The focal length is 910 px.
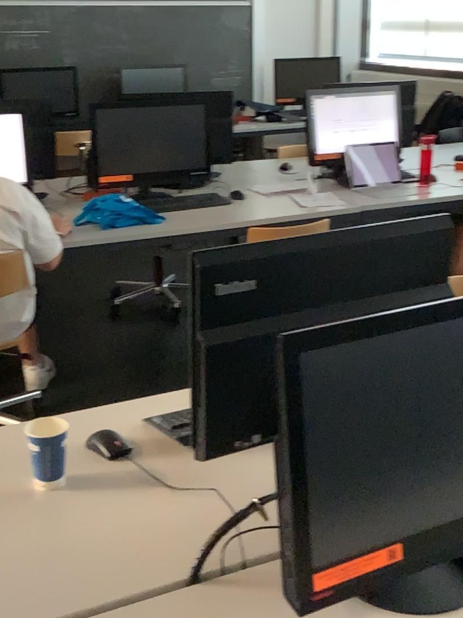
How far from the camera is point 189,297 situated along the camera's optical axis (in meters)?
1.56

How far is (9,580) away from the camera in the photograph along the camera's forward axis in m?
1.43

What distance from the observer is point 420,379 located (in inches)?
51.1

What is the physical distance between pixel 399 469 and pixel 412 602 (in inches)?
8.6

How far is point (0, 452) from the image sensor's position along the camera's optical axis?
1846 mm

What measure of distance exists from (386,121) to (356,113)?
20 cm

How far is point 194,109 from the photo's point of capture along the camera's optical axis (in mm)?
4664

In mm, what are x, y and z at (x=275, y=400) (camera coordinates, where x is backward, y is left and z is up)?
(-1201, -57, -120)

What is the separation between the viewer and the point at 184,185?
4373mm

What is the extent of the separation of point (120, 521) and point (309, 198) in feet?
9.45

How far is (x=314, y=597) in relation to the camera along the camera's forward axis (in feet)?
4.21

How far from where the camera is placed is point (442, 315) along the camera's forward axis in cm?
130

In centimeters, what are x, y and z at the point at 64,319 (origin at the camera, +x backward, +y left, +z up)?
(-480, 87, -5)

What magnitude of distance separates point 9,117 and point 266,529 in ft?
9.18

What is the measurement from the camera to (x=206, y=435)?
1664 mm

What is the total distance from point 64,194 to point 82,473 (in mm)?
2969

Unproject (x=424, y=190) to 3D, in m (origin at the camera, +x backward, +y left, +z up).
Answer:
(-4.45, -0.95, 0.58)
